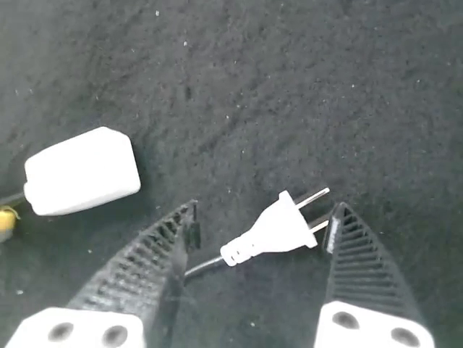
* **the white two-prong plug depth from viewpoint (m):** 0.138
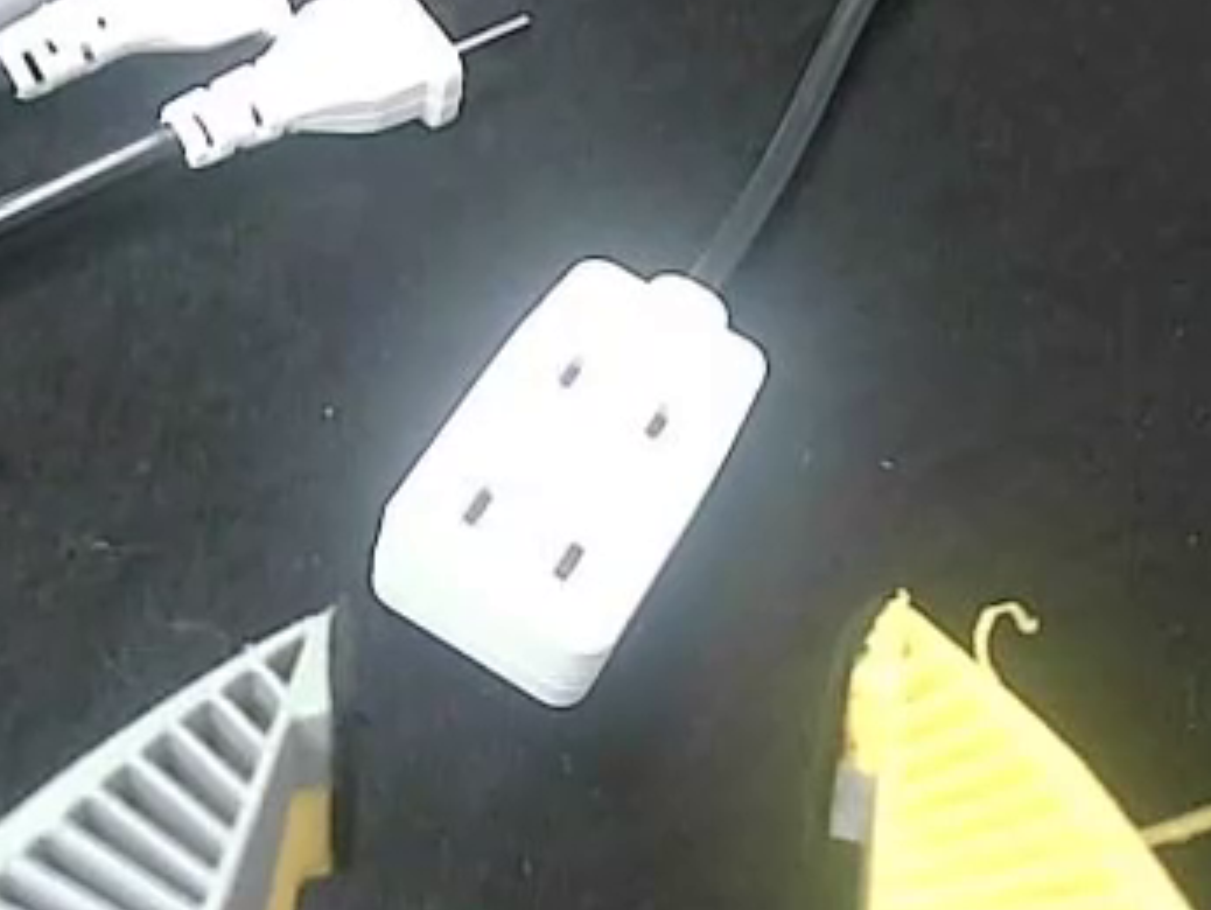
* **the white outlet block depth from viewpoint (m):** 0.180
